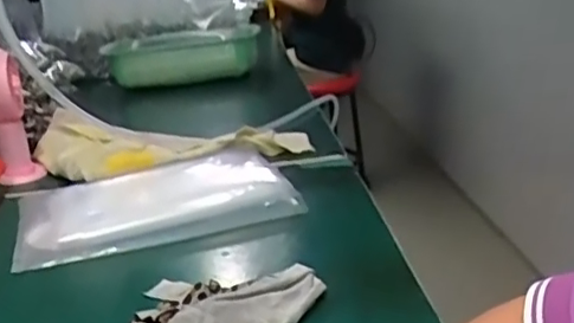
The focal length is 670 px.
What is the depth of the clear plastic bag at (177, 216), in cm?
66.3
